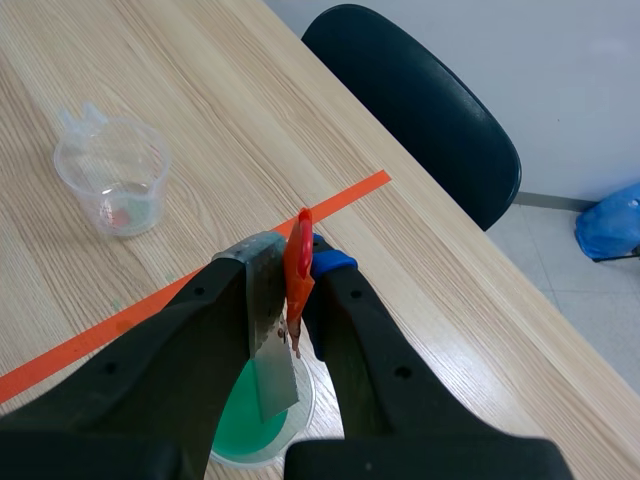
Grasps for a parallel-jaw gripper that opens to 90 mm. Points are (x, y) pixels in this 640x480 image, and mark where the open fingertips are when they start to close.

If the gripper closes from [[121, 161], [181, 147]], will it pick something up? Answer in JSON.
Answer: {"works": true}

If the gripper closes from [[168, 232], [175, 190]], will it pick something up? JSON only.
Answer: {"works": false, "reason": "finger_hits_object"}

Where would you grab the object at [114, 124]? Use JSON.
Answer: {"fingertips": [[50, 163], [150, 173]]}

